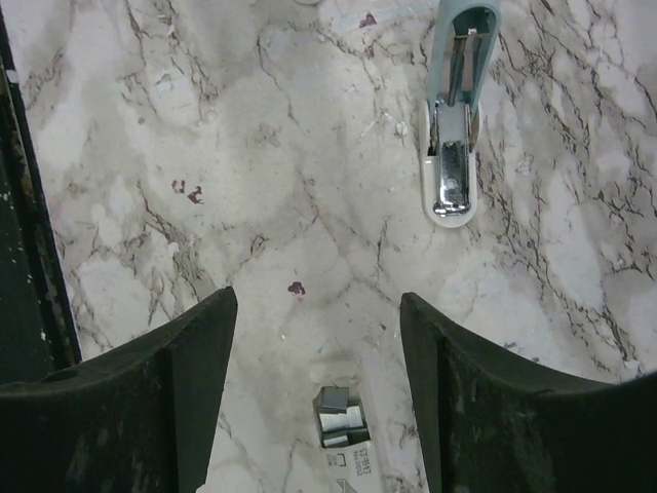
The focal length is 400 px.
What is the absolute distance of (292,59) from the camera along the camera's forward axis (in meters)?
0.22

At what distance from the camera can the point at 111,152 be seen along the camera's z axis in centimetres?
23.6

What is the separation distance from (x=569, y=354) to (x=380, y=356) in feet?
0.34

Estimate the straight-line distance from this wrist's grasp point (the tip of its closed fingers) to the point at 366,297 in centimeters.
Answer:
8.2

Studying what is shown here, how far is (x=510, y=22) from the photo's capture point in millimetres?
212

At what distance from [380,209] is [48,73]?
212mm

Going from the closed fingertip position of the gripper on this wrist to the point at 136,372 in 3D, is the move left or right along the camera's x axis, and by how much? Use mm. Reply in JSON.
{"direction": "left", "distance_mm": 32}

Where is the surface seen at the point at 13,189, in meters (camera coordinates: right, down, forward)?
(-0.196, -0.037, 0.245)

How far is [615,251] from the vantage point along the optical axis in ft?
0.70

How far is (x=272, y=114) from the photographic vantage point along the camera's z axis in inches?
8.90

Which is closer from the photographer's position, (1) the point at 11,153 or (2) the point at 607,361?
(2) the point at 607,361

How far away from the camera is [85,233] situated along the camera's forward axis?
24.0cm

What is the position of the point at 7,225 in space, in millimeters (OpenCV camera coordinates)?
(-200, -15, 245)

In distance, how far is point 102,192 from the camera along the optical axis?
0.780 feet

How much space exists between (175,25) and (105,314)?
0.17 meters

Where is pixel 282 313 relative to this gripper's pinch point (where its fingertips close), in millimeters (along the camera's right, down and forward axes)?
(-22, 17, 83)

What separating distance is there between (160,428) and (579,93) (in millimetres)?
242

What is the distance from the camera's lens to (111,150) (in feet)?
0.77

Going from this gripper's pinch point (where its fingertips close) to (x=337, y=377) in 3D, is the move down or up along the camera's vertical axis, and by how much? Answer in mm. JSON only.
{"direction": "down", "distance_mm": 54}

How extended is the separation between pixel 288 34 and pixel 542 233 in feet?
0.58

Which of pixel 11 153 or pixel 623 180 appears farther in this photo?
pixel 11 153

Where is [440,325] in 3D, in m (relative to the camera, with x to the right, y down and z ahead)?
(0.029, 0.020, 0.106)

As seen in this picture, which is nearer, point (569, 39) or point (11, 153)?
point (569, 39)

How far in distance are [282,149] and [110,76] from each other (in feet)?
0.37

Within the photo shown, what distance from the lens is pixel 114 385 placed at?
2.74 inches
